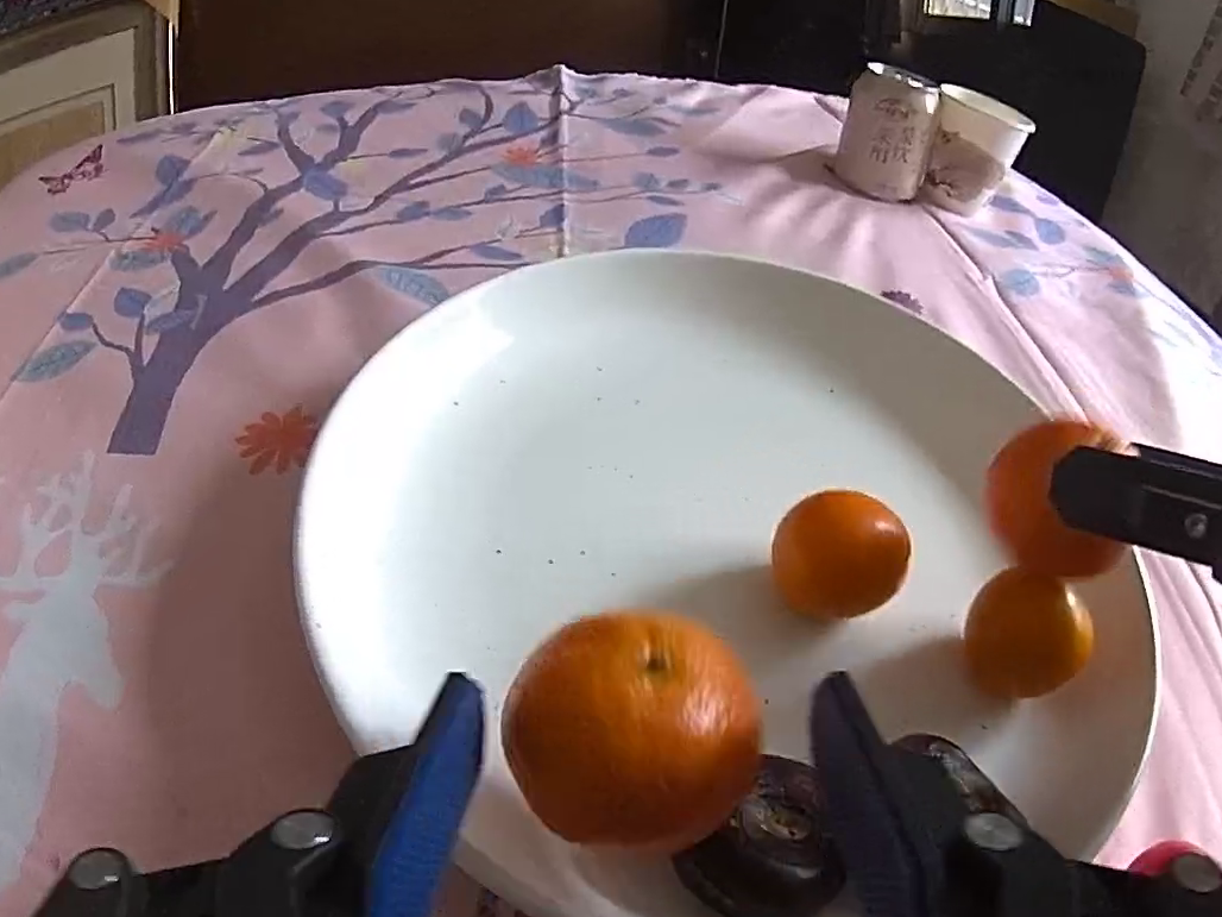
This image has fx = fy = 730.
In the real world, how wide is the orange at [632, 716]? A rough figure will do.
It's about 4 cm across.
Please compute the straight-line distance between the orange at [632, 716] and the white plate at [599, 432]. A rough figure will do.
Somewhere around 16 cm.
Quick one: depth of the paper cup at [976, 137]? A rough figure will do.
Around 43 cm.
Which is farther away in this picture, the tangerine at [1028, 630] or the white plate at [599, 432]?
The white plate is more distant.
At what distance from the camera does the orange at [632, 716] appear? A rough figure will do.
The camera is 10 cm from the orange at [632, 716].
